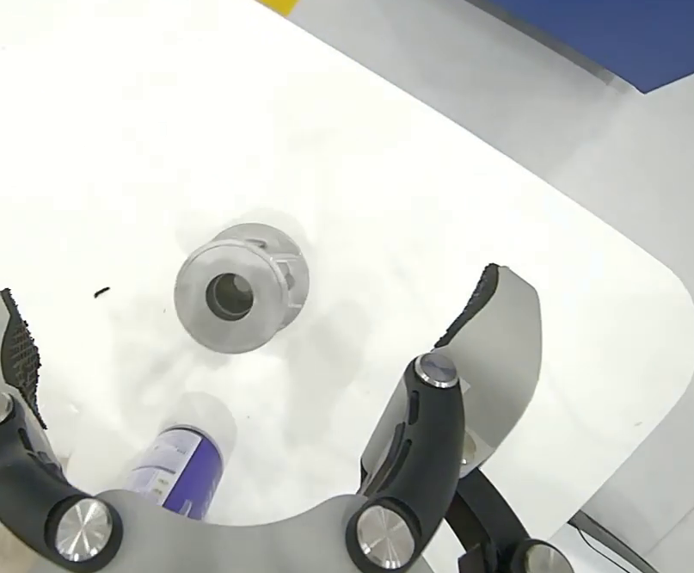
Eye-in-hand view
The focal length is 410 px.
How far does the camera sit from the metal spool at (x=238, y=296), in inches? ~6.3in
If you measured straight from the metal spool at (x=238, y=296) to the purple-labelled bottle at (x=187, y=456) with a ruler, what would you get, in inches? ~3.8in
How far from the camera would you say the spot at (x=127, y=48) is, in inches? ~7.6in
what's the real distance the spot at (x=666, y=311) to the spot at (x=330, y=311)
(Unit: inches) ~6.3in
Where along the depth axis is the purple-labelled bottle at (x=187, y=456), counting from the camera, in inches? ~7.9in
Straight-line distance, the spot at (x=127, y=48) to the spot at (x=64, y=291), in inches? ~5.5in
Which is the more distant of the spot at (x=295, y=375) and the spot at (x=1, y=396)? The spot at (x=295, y=375)
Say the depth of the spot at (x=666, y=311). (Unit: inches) ~8.7in
